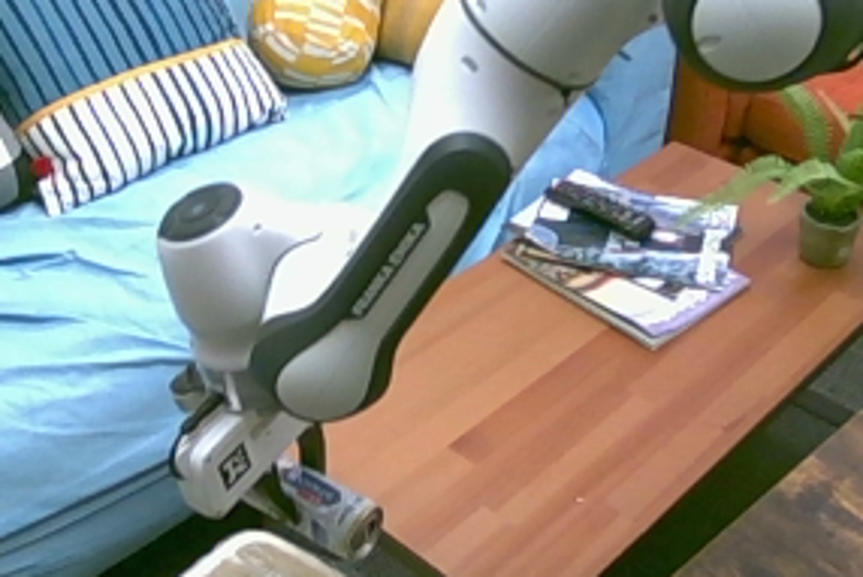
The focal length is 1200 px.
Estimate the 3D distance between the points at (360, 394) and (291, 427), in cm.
20.7
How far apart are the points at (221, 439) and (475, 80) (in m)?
0.378
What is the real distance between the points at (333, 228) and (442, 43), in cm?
18.4
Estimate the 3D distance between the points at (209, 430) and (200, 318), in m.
0.107
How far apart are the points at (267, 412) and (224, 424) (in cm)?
3.9
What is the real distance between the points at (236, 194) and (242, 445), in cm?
22.2
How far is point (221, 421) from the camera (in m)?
0.963
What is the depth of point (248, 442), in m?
0.987
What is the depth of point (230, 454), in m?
0.972
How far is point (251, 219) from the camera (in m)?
0.875
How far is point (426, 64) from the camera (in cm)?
78.7
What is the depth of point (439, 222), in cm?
77.7
